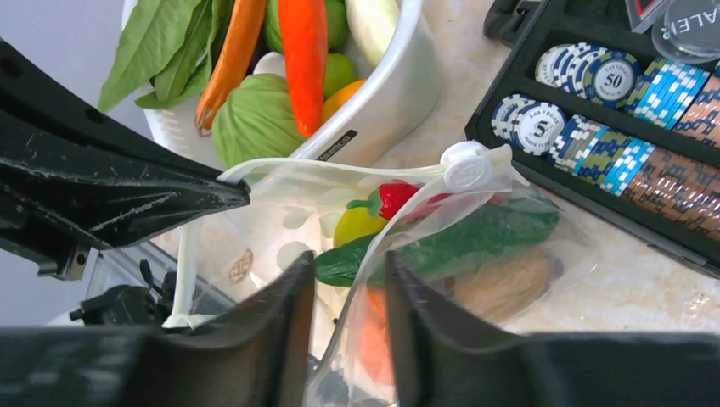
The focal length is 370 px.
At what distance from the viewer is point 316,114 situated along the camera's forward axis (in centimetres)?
27.5

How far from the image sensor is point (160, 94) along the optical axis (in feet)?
1.23

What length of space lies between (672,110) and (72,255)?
0.36 m

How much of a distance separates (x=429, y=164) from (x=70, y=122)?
294 mm

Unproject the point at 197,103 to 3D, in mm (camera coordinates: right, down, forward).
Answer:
(-174, -110, 391)

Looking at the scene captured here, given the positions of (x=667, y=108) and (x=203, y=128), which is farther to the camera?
(x=203, y=128)

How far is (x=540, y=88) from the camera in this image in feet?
0.93

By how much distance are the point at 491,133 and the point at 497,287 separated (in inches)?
4.91

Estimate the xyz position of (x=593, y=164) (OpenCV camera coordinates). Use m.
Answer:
(0.159, -0.028, 0.248)

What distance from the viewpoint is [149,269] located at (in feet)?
1.94

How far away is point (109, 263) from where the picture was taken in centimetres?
65.5

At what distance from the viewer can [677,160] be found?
0.23 metres

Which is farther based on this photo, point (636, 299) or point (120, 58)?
point (120, 58)

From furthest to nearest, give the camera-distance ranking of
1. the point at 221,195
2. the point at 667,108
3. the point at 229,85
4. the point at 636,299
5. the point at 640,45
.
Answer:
the point at 229,85 > the point at 636,299 > the point at 640,45 > the point at 667,108 > the point at 221,195

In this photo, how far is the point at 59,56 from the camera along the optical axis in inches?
21.00

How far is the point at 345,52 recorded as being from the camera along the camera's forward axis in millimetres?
426

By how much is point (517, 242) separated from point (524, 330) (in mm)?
118
